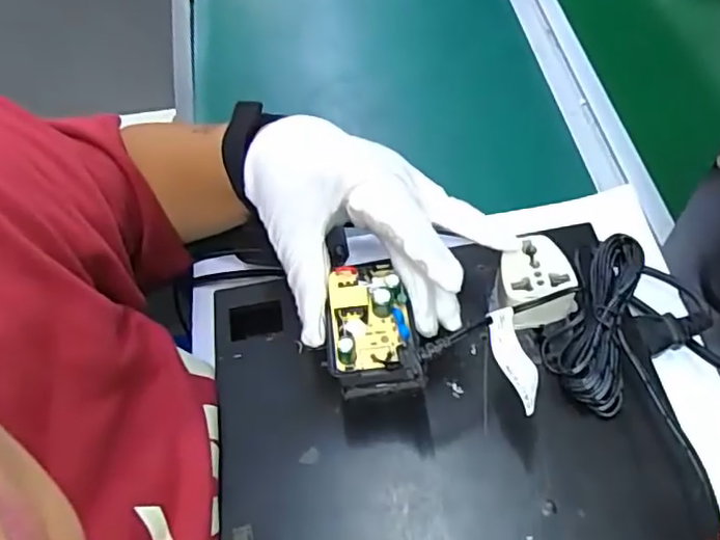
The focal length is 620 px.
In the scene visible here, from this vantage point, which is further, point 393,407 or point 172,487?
point 393,407

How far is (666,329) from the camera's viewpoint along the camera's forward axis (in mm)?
348

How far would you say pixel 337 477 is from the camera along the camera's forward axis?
0.307 m

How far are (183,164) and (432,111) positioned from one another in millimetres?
244

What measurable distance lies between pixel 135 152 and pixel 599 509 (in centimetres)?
33.8

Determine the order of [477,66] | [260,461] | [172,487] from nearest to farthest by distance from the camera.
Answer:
[172,487] → [260,461] → [477,66]

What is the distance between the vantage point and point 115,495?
0.876 ft

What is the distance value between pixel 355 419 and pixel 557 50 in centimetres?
39.2

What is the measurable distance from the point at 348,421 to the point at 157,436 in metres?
0.094

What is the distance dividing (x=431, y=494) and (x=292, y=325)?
12.1cm

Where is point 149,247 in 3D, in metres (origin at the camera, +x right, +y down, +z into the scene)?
(-0.132, -0.014, 0.391)

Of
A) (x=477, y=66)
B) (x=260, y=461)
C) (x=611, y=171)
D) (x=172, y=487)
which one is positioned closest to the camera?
(x=172, y=487)

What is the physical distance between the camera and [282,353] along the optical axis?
346 millimetres

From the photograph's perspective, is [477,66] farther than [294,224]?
Yes

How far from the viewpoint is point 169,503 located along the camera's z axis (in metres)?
0.279

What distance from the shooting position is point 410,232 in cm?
27.6

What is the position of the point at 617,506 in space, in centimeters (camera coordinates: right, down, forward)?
(11.9, 10.9, 28.6)

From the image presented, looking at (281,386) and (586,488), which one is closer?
(586,488)

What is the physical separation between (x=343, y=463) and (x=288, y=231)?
0.119 meters

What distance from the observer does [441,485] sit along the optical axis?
29.9 cm

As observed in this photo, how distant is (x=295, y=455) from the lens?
314mm

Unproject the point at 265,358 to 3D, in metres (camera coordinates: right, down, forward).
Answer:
(-0.053, 0.049, 0.345)

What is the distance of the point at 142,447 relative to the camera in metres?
0.283
